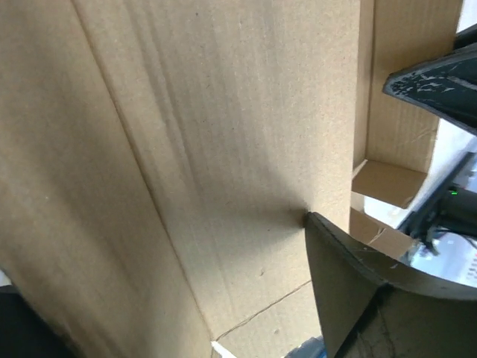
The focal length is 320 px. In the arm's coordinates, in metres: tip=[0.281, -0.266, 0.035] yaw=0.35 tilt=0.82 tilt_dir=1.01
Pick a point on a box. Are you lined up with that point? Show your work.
Box: pixel (135, 126)
Going straight down, the gripper lands at: (236, 220)
Error right in the image ≈ -0.051 m
Error up in the image ≈ 0.056 m
Image right, in the arm's axes = (cos(yaw), sin(yaw)) = (cos(0.35), sin(0.35)) = (0.939, 0.343)
Image up, in the arm's axes = (-sin(yaw), cos(yaw)) = (-0.343, 0.939)
Move = error right × image right + error up × image up = -0.051 × (0.939, 0.343) + 0.056 × (-0.343, 0.939) = (-0.067, 0.035) m
Target = tip + move = (0.281, -0.266) + (-0.067, 0.035) = (0.214, -0.231) m
Length of the move = √((-0.067)² + 0.035²) = 0.076 m
Lined up (within 0.02 m)? 0.076 ≥ 0.02, so no
